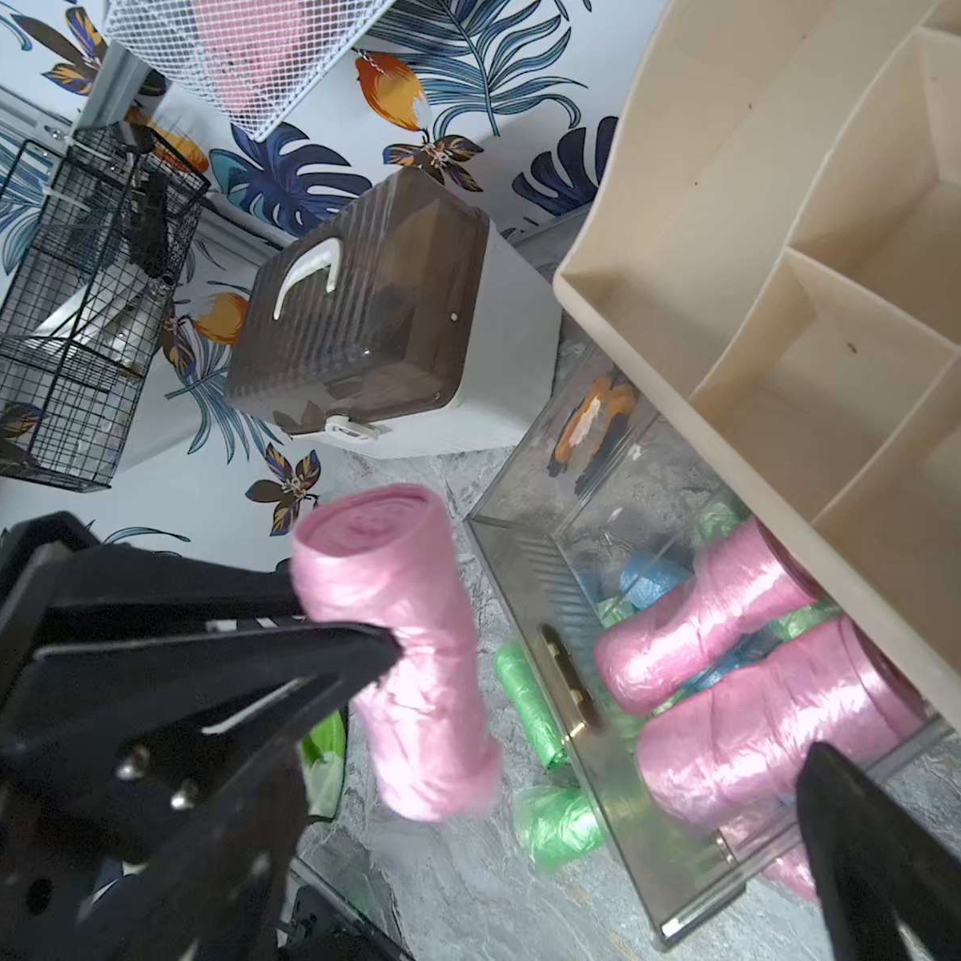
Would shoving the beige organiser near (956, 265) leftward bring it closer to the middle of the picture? yes
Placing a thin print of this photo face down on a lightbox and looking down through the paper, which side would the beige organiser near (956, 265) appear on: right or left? left
